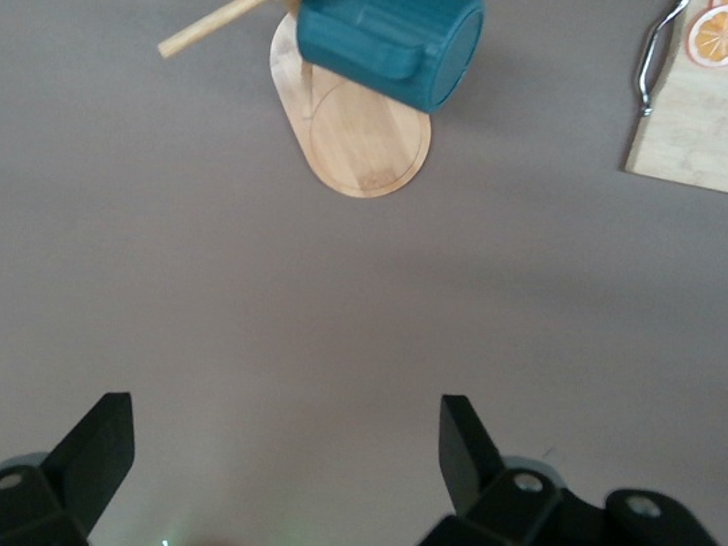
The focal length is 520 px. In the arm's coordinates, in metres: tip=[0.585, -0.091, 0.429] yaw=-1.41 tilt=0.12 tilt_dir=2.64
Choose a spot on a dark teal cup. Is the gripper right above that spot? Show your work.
Dark teal cup: at (388, 27)
Spot straight below the gripper: (337, 214)
Offset right in the picture ≈ 0.041 m
Offset up in the picture ≈ 0.148 m
Picture right, in the arm's axes = (cos(yaw), sin(yaw)) = (cos(-1.41), sin(-1.41)) = (0.160, -0.987)
Picture up, in the arm's axes = (-sin(yaw), cos(yaw)) = (0.987, 0.160)
Move = offset right · picture right + offset up · picture up = 0.041 · (0.160, -0.987) + 0.148 · (0.987, 0.160) = (0.153, -0.017) m
Target = tip + move = (0.585, -0.091) + (0.153, -0.017) = (0.738, -0.108) m
Length of the move = √(0.153² + (-0.017)²) = 0.154 m
Lined up (within 0.02 m)? 0.154 ≥ 0.02, so no
